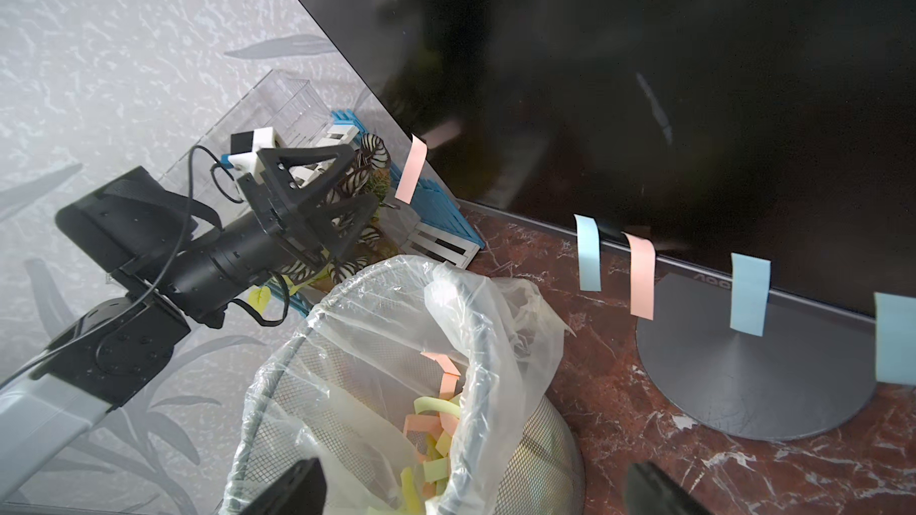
Please estimate the fingertips' distance from the thin blue sticky note near <588, 237>. Answer in centimeters. Digits only.
24.2
What forward advance puts the fingertips level with the pink sticky note near <642, 247> (centimeters)? Digits only.
18.6
Relative to the hand, does the pink sticky note near <642, 247> fall on the left or right?
right
Is the gripper going to be short of the light blue sticky note near <749, 268> even after moving 30cm in the direction it points? True or false?
false
what sideways move puts the gripper in line with the light blue sticky note near <749, 268> (centimeters)? Digits only. Count right as positive.
16.9
